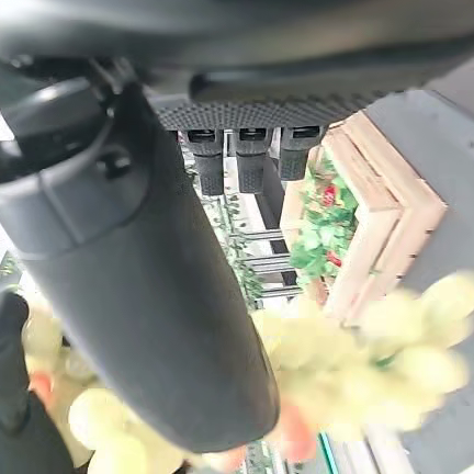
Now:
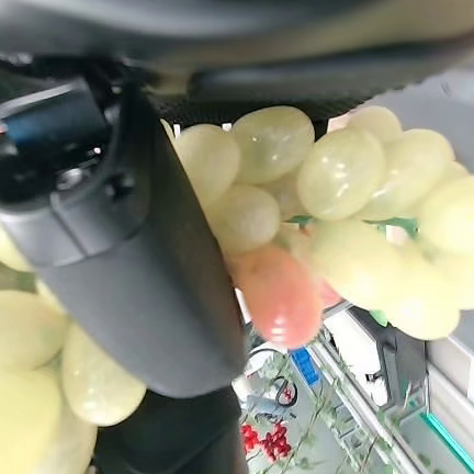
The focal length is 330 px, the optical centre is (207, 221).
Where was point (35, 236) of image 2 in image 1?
on the gripper
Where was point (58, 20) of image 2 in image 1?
on the gripper
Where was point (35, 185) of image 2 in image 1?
on the gripper
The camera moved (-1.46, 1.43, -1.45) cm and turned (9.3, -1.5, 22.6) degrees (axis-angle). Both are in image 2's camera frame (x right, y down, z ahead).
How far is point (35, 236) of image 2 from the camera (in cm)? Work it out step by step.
Match in image 1: it moves with the camera, so can't triangulate
Depth by eye ~ 4.9 cm
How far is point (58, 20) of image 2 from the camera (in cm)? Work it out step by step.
Match in image 1: it moves with the camera, so can't triangulate
Depth by eye ~ 4.3 cm
